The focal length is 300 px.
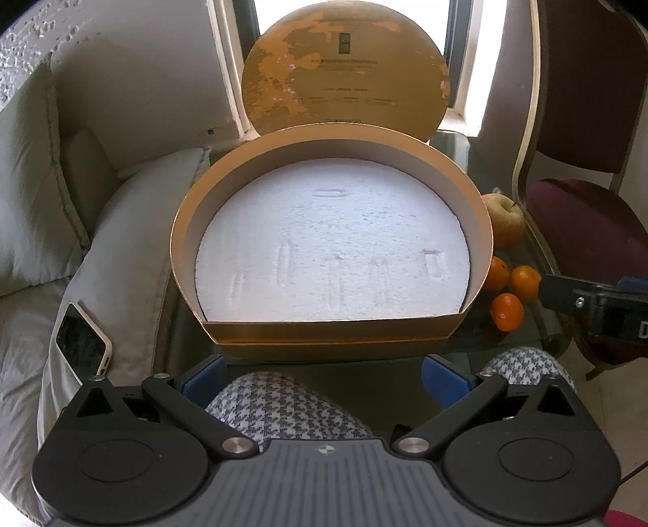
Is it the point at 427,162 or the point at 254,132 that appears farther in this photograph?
the point at 254,132

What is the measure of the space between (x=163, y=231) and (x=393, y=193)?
1.097ft

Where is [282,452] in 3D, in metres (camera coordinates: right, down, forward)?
(-0.010, 0.035, 0.058)

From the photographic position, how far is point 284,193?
402mm

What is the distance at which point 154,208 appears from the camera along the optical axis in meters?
0.408

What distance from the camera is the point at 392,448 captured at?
2.38 inches

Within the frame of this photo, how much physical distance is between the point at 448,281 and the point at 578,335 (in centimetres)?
26.1

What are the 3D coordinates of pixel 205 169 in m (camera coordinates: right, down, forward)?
(-0.216, -0.210, 0.462)

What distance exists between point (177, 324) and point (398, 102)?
1.528ft

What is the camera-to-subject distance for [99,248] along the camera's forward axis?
39.1cm

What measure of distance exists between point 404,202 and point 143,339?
381mm

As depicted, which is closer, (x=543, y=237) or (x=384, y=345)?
(x=384, y=345)

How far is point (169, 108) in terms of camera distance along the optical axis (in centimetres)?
44.6

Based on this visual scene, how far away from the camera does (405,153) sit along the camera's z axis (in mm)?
388

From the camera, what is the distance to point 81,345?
299mm

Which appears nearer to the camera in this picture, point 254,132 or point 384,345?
point 384,345

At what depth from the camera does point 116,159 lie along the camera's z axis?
1.671ft

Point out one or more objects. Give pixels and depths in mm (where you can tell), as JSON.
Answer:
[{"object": "round gold box", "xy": [332, 332], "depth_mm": 249}, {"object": "dark red chair", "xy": [583, 219]}, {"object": "phone", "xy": [82, 345], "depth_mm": 299}, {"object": "glass table", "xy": [538, 324]}, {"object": "apple", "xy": [504, 219], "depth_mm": 313}]
